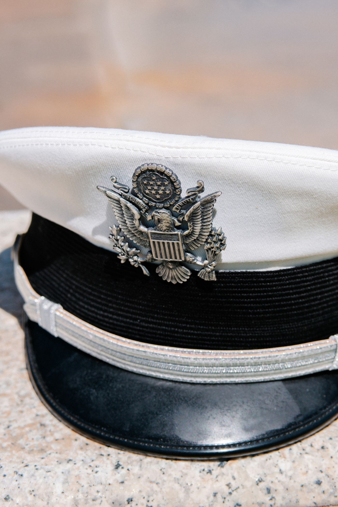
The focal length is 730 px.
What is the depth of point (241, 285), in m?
0.386
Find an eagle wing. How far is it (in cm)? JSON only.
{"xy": [199, 221], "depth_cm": 35.6}
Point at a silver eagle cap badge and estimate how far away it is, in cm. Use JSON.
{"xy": [164, 223], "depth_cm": 35.9}
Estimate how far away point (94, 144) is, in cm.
36.4
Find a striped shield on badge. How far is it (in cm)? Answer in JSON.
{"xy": [166, 246], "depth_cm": 36.7}
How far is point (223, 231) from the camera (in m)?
0.369
